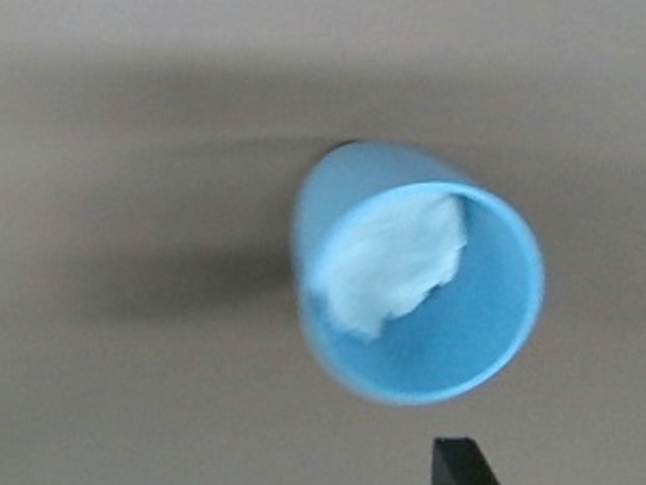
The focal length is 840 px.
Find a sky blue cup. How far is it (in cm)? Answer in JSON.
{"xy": [466, 330], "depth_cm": 30.8}
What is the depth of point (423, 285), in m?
0.336
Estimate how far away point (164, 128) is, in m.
0.355
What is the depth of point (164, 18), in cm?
34.4
